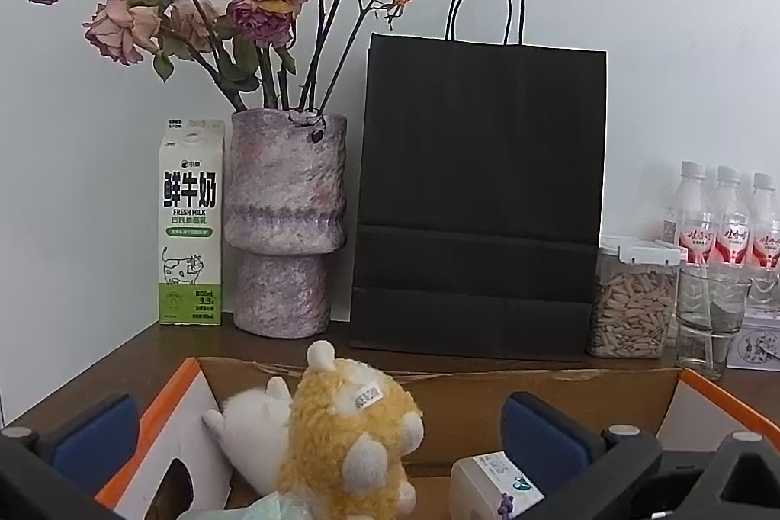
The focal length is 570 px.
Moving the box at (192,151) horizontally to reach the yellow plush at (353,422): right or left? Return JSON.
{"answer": "right"}
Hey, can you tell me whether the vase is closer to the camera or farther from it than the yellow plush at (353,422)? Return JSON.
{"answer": "farther"}
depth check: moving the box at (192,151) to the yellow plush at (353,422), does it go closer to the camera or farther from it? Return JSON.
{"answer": "closer"}
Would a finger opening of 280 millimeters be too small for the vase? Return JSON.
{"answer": false}
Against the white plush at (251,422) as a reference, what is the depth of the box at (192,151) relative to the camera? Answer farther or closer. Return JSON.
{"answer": "farther"}
